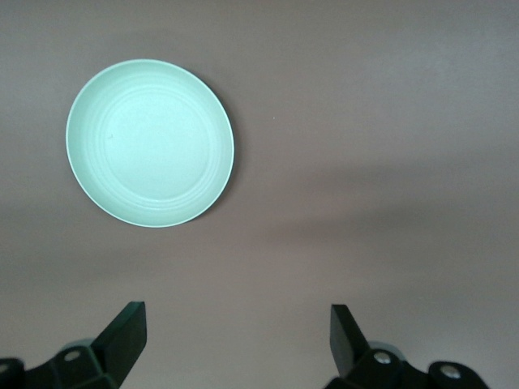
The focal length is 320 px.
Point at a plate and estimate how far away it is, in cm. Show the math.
Location: (150, 143)
Endpoints: (66, 143), (233, 143)
Size in the image = 233 - 66 = 167 px
Real size ≈ 22.6 cm
Distance from the camera = focal length · real size / size in the image = 320 · 22.6 / 167 = 43.3 cm
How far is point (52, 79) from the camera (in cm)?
42.7
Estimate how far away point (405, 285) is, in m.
0.509
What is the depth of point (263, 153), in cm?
45.8
